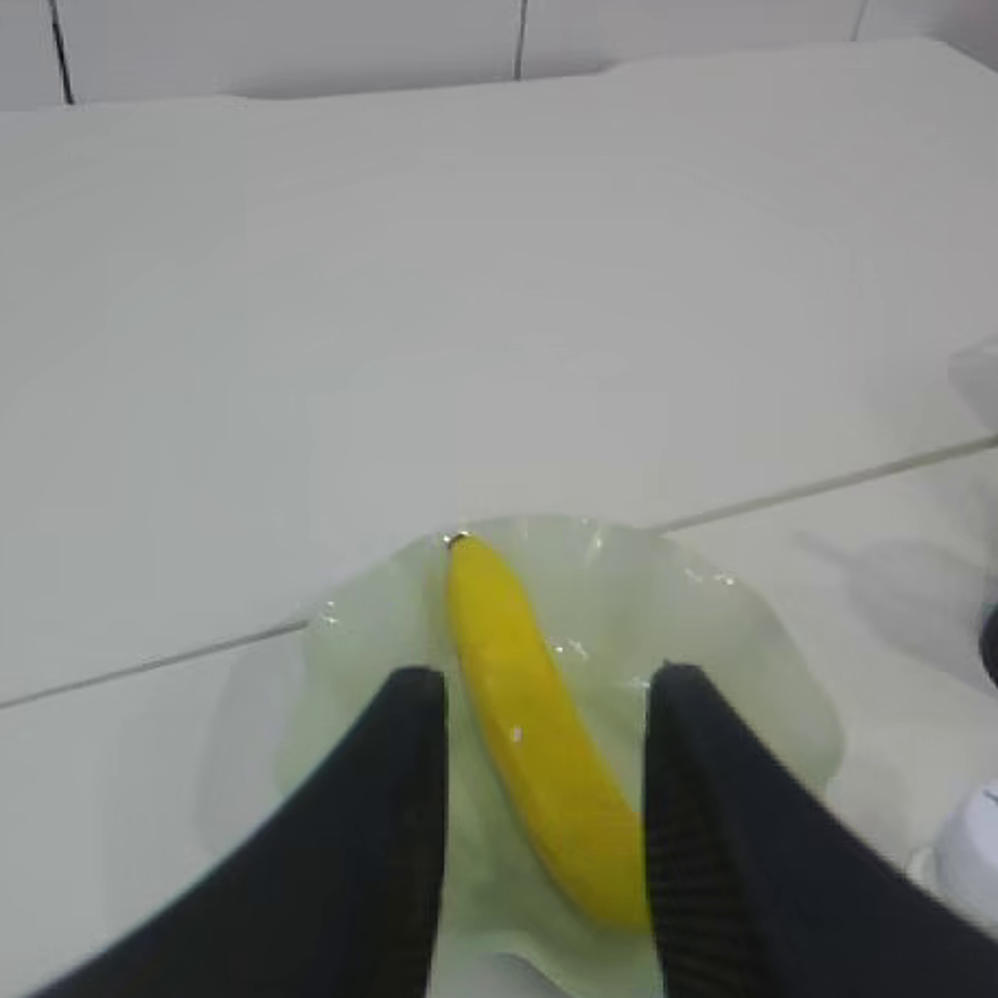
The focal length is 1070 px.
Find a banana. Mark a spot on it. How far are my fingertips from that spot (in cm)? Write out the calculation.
Where the fingertips would meet: at (551, 745), depth ~ 12.0 cm
Banana: at (578, 819), depth ~ 40.2 cm
Ahead = object depth - fingertip depth = 40.2 - 12.0 = 28.2 cm
Right of the fingertips ~ 1.6 cm
Down from the fingertips ~ 10.2 cm
Total distance = sqrt(ahead**2 + right**2 + down**2) = sqrt(28.2**2 + 1.6**2 + 10.2**2) = 30.0 cm
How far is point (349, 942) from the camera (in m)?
0.069
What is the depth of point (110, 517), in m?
0.555
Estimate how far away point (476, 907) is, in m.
0.416
